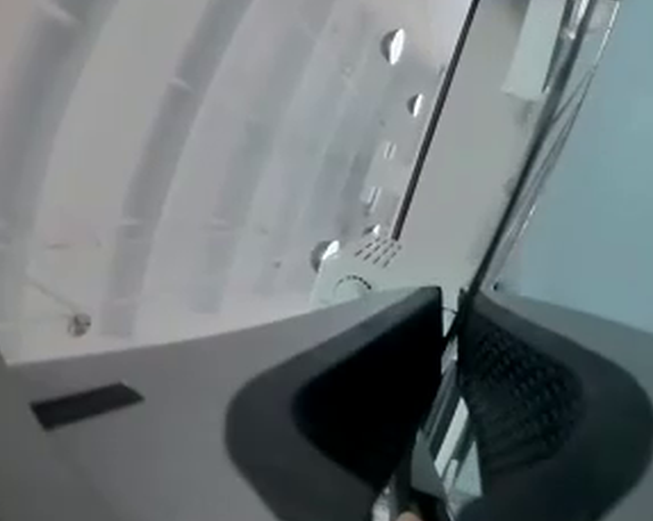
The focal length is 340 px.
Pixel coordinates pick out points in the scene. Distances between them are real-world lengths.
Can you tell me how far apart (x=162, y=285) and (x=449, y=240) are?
156.97 inches

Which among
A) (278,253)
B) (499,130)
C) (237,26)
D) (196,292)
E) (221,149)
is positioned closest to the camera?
(499,130)

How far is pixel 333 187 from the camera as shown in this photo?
5.928m

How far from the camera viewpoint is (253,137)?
426.9cm

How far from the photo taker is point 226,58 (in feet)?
11.053

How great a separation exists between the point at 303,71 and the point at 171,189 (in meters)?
2.238

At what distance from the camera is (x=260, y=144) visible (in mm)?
4410

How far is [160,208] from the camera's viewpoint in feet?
12.234

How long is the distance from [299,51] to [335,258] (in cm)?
442.0

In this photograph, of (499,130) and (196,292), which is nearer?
(499,130)

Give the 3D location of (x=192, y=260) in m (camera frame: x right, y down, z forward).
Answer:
(-1.597, 0.053, 4.429)

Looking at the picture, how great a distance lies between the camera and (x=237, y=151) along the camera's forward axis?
4.205 metres

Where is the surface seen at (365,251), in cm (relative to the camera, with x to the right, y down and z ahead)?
(5.7, -1.3, 54.2)

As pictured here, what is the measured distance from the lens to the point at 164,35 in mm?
2694

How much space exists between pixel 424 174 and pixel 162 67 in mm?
3060

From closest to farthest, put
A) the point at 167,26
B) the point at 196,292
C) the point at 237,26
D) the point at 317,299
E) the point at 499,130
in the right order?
the point at 317,299, the point at 499,130, the point at 167,26, the point at 237,26, the point at 196,292

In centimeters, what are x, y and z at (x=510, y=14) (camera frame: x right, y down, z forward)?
(49.7, -68.8, 70.6)

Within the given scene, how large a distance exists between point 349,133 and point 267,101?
72.95 inches

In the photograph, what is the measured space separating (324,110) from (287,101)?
796 millimetres

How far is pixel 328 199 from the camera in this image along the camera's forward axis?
5983 mm

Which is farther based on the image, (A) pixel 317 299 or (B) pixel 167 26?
(B) pixel 167 26

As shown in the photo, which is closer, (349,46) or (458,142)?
(458,142)

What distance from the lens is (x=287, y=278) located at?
6.094 metres
